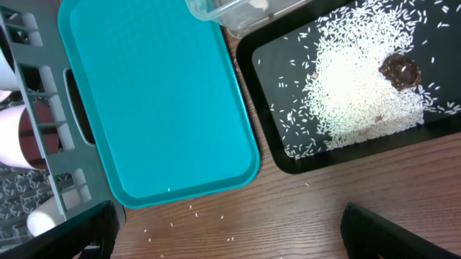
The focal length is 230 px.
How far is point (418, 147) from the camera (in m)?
0.28
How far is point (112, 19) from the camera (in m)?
0.41
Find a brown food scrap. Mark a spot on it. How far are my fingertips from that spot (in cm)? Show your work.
Where the fingertips would meet: at (227, 214), depth ≈ 9.5 cm
Brown food scrap: at (399, 69), depth ≈ 25.1 cm
Ahead = object depth - fingertip depth = 25.1 - 9.5 = 15.6 cm
Right of the fingertips ≈ 18.5 cm
Down from the fingertips ≈ -9.9 cm
Distance = sqrt(ahead^2 + right^2 + down^2) = sqrt(15.6^2 + 18.5^2 + (-9.9)^2) = 26.1 cm
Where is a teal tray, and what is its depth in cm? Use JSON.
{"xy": [148, 55], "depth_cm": 39.3}
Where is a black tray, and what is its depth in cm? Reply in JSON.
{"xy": [442, 125], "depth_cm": 25.4}
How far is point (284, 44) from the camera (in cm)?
31.2
